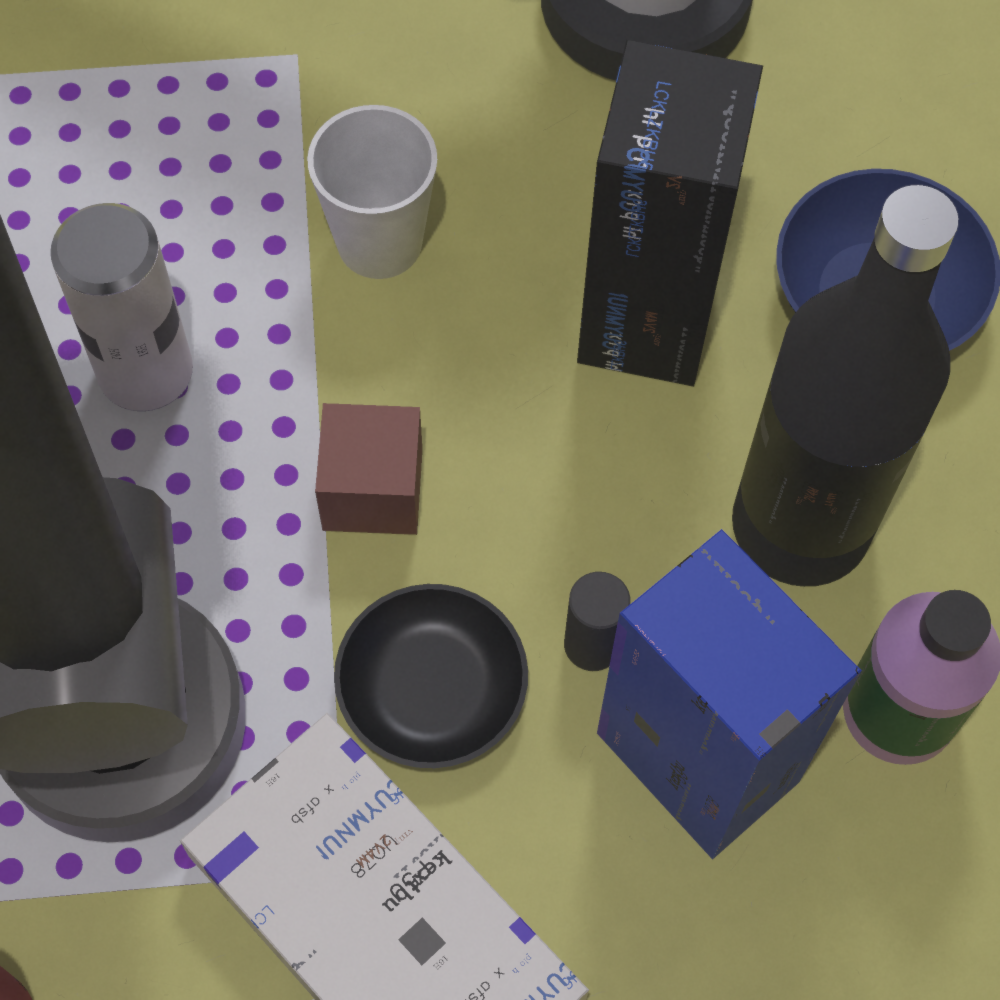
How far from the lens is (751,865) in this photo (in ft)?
3.12

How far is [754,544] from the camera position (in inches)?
39.32

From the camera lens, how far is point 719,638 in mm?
815

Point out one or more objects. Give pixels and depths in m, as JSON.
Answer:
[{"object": "cube", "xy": [369, 468], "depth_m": 0.982}, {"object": "bottle", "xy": [849, 402], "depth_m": 0.835}]

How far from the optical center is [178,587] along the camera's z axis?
1009 millimetres

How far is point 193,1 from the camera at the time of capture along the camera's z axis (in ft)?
3.83

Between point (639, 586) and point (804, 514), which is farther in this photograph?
point (639, 586)

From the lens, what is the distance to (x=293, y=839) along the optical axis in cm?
91.8

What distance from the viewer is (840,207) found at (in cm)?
108.8

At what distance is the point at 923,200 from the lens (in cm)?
75.8

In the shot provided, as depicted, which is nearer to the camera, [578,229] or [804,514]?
[804,514]

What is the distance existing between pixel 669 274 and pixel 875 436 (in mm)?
163

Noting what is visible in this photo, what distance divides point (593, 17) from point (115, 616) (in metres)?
0.52

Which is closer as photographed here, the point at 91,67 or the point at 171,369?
the point at 171,369

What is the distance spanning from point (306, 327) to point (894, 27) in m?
0.41

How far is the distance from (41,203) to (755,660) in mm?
534

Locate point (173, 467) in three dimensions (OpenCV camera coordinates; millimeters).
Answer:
(-178, -18, 1037)

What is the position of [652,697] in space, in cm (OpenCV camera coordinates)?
(6.9, 8.9, 85.9)
